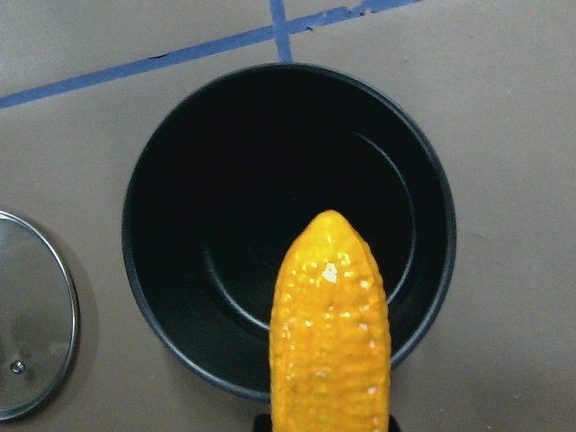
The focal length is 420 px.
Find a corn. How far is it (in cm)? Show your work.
Pixel: (332, 332)
Endpoints: (270, 320), (388, 320)
Size in pixels = 388 − 270 = 118 px
Actual size ≈ 4.0 cm
Depth = focal length × actual size / size in pixels = 420 × 4.0 / 118 = 14.2 cm
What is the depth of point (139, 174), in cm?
23.2
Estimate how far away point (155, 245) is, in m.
0.254
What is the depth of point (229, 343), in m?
0.260
